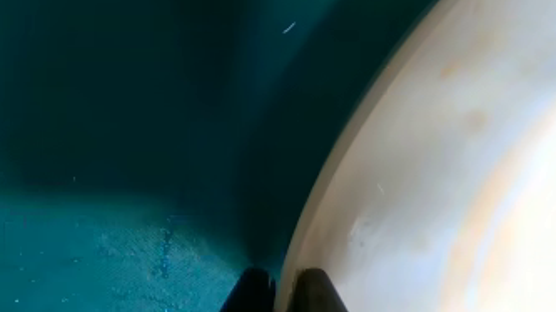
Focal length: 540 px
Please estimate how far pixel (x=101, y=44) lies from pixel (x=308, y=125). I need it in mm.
35 millimetres
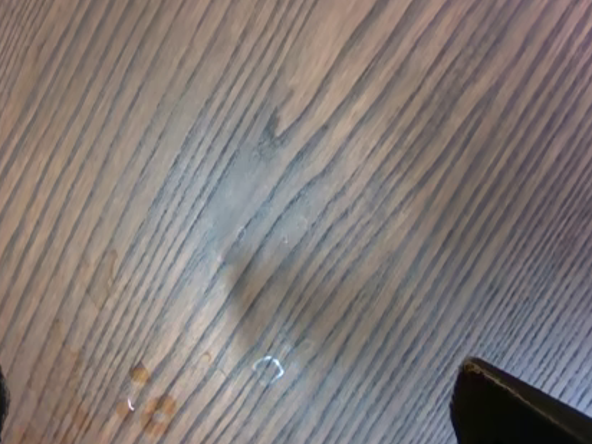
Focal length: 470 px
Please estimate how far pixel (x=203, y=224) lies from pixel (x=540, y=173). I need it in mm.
134 millimetres
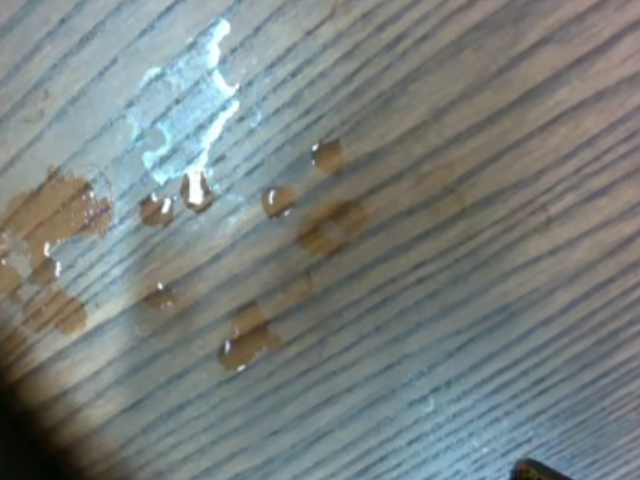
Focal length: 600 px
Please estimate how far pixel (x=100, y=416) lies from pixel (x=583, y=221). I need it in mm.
160 millimetres
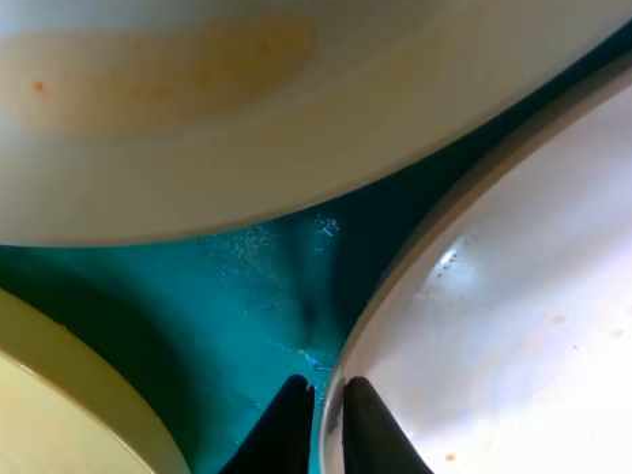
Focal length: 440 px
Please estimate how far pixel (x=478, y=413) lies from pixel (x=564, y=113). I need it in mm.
76 millimetres
